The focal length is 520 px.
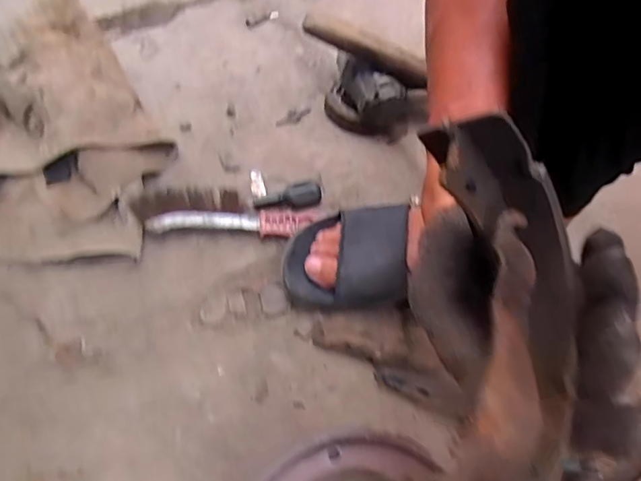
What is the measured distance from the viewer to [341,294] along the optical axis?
0.52 m

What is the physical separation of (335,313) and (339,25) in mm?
330

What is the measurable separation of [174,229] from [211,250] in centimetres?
4.6

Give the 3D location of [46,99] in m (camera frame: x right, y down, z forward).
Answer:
(-0.316, -0.163, 0.595)

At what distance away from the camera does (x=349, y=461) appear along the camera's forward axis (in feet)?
1.48

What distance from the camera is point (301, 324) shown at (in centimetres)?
54.0

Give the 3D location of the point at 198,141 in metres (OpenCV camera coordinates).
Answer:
(-0.156, -0.127, 0.662)

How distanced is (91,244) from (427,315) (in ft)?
1.36

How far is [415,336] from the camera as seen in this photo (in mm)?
536

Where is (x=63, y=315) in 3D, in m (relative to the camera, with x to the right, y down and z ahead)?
(-0.266, 0.078, 0.535)

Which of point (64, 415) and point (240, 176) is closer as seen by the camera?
point (64, 415)

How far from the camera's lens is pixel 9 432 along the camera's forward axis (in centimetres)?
47.5

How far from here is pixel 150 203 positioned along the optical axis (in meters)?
0.56

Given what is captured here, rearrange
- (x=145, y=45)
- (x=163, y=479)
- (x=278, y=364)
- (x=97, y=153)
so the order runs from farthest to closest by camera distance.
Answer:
(x=145, y=45), (x=97, y=153), (x=278, y=364), (x=163, y=479)

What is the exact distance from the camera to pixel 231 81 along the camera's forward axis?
726 mm

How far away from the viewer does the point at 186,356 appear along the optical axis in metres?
0.53

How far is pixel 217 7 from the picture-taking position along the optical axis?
80.9cm

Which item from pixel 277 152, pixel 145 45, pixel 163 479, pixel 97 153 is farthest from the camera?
pixel 145 45

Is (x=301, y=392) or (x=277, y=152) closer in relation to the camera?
(x=301, y=392)

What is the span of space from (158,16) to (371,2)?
33.8cm

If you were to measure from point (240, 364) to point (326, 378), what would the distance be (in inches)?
3.47

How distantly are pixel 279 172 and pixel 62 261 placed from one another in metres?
0.26

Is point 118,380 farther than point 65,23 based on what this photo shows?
No
